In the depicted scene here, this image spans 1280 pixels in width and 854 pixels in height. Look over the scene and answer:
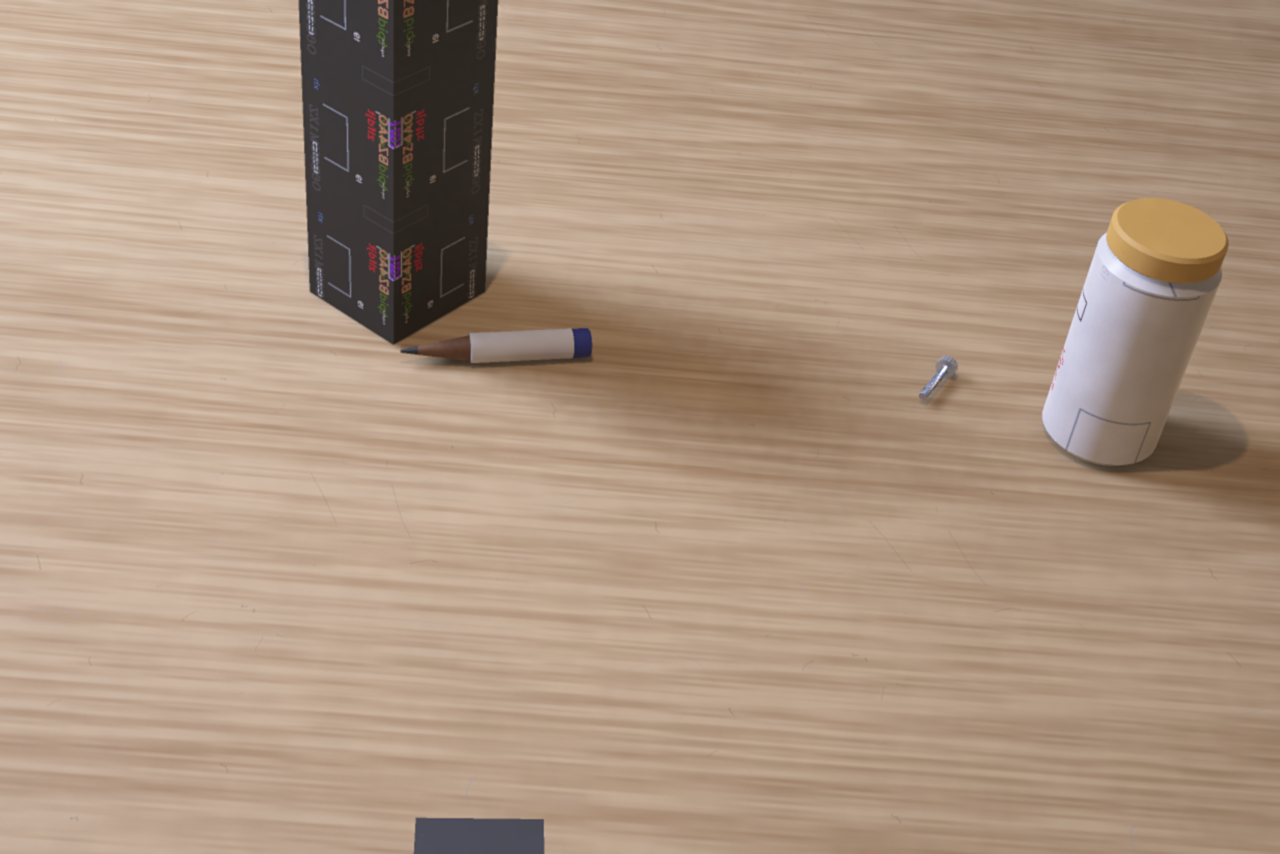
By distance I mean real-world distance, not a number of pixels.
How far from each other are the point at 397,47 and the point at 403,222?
103 millimetres

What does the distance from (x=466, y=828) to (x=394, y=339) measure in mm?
361

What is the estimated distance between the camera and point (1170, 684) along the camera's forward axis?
0.78 m

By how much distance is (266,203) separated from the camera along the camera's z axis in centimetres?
101.3

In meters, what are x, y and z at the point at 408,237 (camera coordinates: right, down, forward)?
(-0.123, -0.101, 0.882)

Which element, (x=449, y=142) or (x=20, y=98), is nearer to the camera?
(x=449, y=142)

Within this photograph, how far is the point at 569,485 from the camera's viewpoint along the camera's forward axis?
84.5 centimetres

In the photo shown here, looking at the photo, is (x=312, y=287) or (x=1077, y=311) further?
(x=312, y=287)

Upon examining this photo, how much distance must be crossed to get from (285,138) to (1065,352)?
1.685 feet

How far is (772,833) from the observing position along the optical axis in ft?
2.27

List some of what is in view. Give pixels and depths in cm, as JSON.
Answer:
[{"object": "bolt", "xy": [943, 371], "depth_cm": 93.6}]

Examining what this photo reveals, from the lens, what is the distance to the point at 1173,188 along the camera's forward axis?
113.3 cm

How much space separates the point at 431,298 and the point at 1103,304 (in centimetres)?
36.1

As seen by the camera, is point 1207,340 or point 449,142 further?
point 1207,340

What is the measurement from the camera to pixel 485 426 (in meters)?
0.87

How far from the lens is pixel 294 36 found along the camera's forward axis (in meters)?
1.18

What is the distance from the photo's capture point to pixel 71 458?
825mm

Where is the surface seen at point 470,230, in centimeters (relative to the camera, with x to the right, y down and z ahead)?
(-9.4, -10.9, 92.3)
